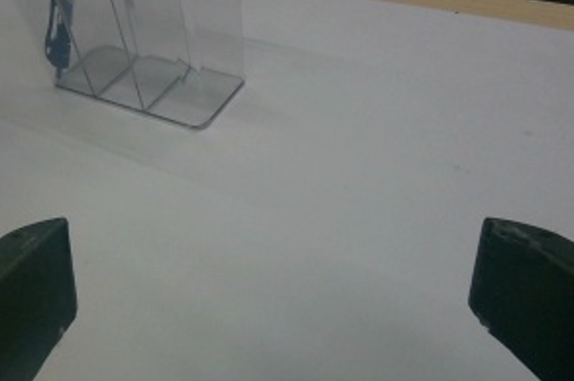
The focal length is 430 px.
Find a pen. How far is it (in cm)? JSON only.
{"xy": [57, 26], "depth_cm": 24.7}
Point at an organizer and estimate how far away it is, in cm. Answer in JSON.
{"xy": [150, 40], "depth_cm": 21.9}
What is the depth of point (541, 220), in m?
0.20
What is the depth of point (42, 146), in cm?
25.8
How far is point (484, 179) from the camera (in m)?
0.21
